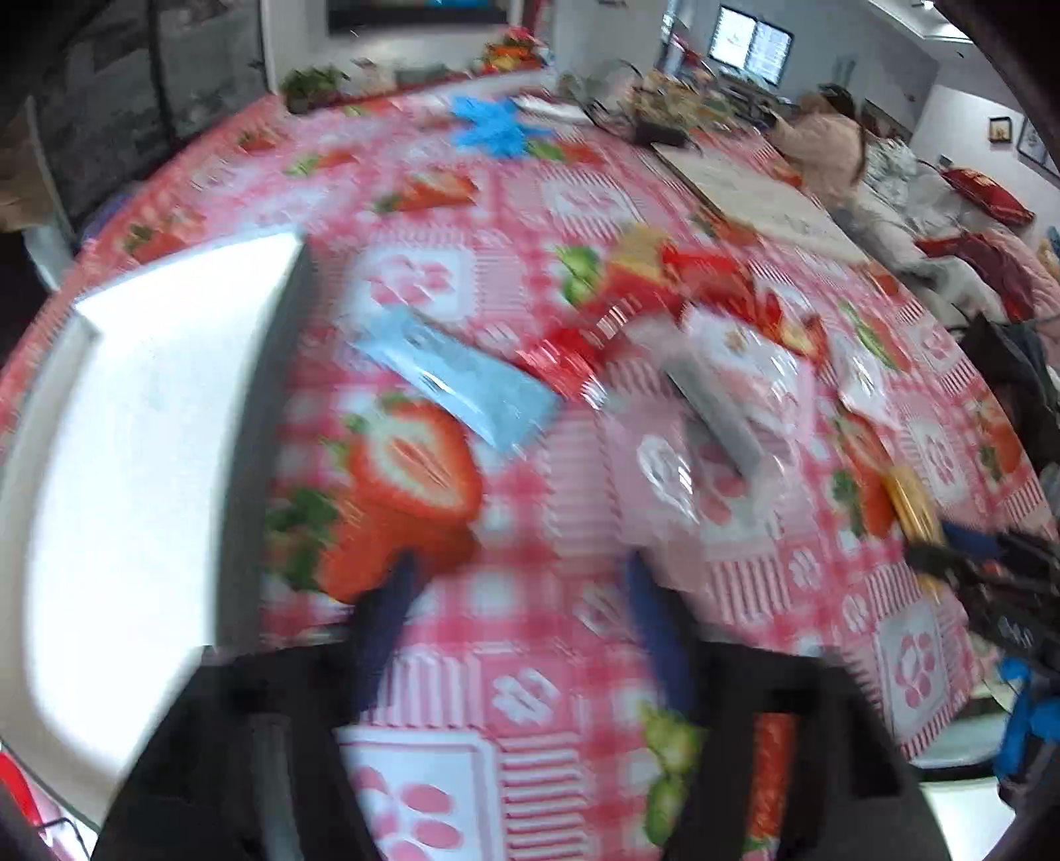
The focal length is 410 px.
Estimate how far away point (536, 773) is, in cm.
10.0
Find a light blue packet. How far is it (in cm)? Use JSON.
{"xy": [491, 396], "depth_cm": 15.7}
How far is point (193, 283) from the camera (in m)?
0.17
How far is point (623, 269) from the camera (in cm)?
20.4
